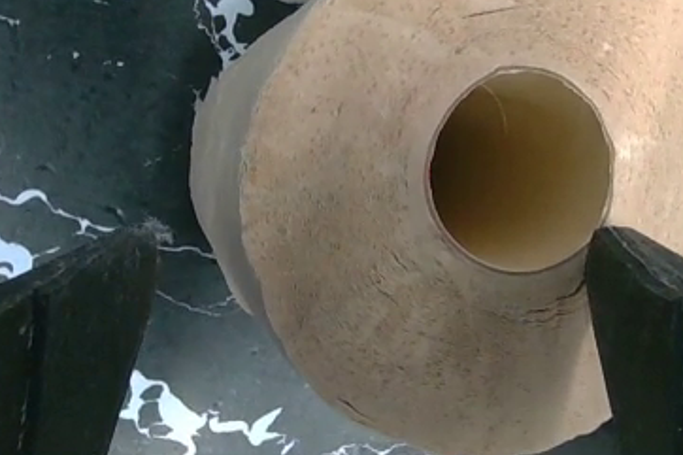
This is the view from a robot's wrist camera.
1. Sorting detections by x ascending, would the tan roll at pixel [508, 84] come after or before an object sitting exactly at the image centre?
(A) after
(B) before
A
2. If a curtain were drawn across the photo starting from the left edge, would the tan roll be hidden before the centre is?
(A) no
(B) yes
A
